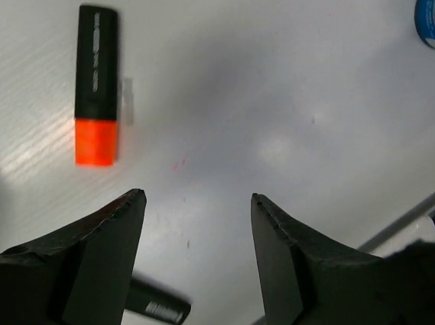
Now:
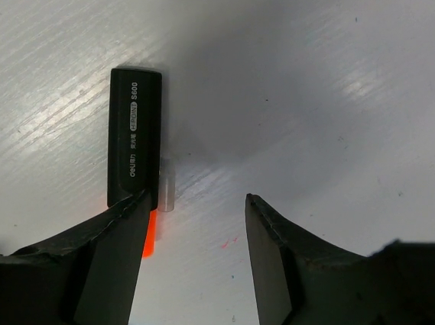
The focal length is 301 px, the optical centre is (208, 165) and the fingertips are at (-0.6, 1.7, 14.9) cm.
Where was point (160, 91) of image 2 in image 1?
[117, 27]
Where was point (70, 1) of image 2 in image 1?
out of view
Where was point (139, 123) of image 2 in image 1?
[101, 47]
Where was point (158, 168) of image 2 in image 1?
[116, 88]
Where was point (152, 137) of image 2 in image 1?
[111, 62]
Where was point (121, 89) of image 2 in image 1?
[86, 22]
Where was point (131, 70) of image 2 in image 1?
[94, 6]
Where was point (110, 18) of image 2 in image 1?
out of view
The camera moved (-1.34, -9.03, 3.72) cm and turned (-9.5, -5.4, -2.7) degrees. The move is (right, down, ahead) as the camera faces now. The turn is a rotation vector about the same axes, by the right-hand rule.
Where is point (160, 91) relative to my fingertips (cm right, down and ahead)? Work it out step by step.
Same point in image 1: (117, 27)
Lens distortion: small
Without the rotation = (117, 27) rotated by (9.5, 5.4, 2.7) degrees = (148, -39)
Shift in y = -39 − 91 = -130 px
Pixels from centre = -39 − 165 = -204 px
Depth = (focal length × move down − pixels from centre × move ahead) ÷ shift = (301 × (-9.03) − (-204) × 3.72) ÷ (-130) = (-2718.03 − (-758.88)) ÷ (-130) = -1959.15 ÷ (-130) = 15.1 cm
Right of the camera = (x − centre x) × depth ÷ focal length = (160 − 208) × 15.1 ÷ 301 = -2.4 cm
Down from the camera = (y − centre y) × depth ÷ focal length = (91 − 165) × 15.1 ÷ 301 = -3.7 cm
From the fingertips = (right, down, depth) − fingertips = (-2.4, -3.7, 15.1) − (-0.6, 1.7, 14.9) = (-1.8, -5.4, 0.2) cm
Between the fingers? no
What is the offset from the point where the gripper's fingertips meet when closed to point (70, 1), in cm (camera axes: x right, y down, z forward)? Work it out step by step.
Same point in image 1: out of view, so can't triangulate
Depth by eye ≈ 13.4 cm
Right of the camera = (x − centre x) × depth ÷ focal length = (70 − 208) × 13.4 ÷ 301 = -6.1 cm
Down from the camera = (y − centre y) × depth ÷ focal length = (1 − 165) × 13.4 ÷ 301 = -7.3 cm
From the fingertips = (right, down, depth) − fingertips = (-6.1, -7.3, 13.4) − (-0.6, 1.7, 14.9) = (-5.5, -9.0, -1.5) cm
Between the fingers? no
